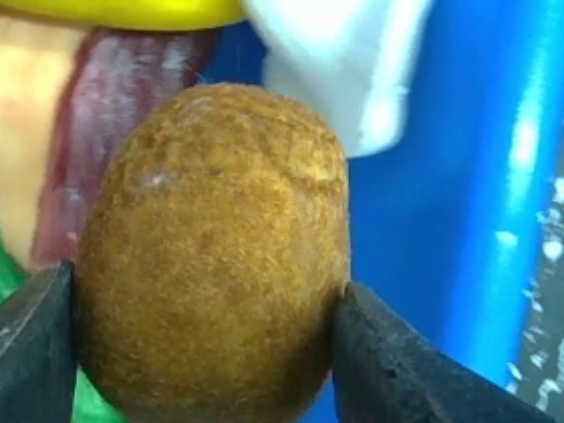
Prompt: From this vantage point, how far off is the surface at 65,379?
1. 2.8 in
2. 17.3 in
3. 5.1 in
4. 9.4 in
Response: 3

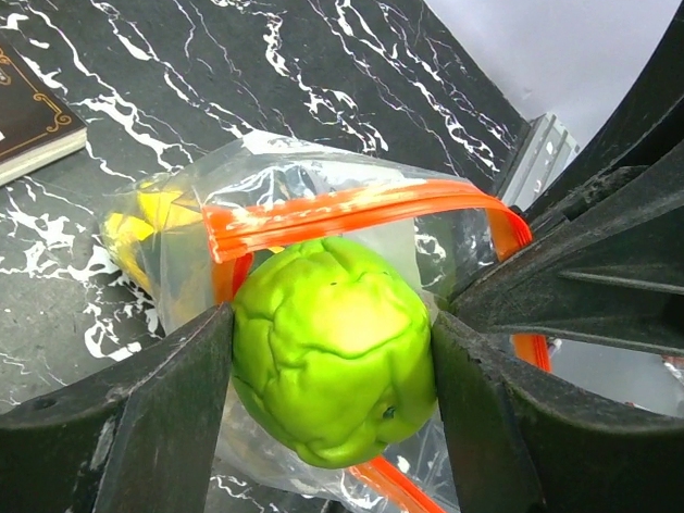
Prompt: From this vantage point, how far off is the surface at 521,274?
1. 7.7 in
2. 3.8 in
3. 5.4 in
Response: 3

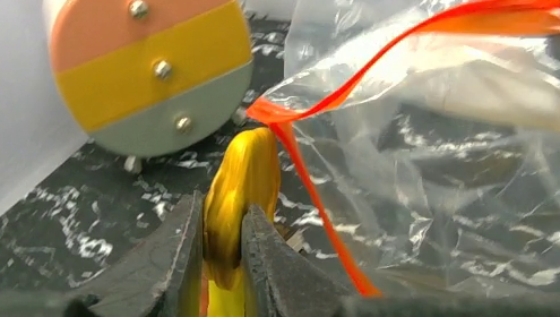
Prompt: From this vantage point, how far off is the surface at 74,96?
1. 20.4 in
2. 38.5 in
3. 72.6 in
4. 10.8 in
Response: 1

